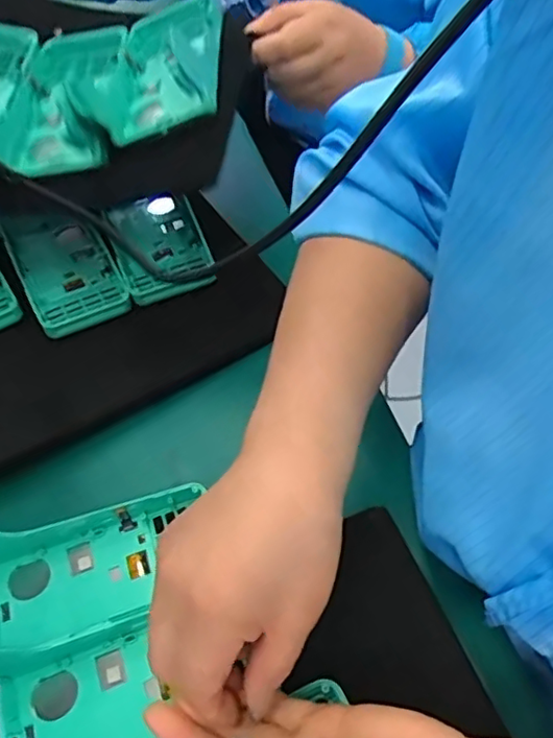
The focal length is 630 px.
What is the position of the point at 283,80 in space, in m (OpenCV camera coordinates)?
(0.005, -0.219, 0.518)

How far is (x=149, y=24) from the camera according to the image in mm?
543

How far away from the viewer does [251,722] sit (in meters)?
0.278

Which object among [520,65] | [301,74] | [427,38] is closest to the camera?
[520,65]

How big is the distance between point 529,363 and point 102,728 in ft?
0.943

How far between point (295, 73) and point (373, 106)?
16.4 cm

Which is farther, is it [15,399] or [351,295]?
[15,399]

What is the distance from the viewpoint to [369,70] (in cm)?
55.2

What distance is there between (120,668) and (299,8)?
48.9 cm

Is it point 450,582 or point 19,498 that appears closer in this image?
point 450,582

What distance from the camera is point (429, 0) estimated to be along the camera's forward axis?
0.680m

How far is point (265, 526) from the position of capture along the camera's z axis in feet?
0.843

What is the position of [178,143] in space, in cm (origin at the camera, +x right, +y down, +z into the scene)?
(-6.5, -14.8, 44.4)

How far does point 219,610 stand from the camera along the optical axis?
244mm

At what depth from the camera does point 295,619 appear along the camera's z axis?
10.16 inches

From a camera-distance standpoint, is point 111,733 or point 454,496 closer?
point 454,496

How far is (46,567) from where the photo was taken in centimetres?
39.3

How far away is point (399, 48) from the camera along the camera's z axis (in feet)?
1.960

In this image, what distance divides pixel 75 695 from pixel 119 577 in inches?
2.79

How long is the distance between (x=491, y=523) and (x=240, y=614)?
0.361ft

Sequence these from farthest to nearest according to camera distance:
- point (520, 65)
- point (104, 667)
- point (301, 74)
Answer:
point (301, 74) → point (104, 667) → point (520, 65)

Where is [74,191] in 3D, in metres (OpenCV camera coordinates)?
(-0.134, -0.115, 0.437)

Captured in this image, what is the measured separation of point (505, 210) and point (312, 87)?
1.038ft
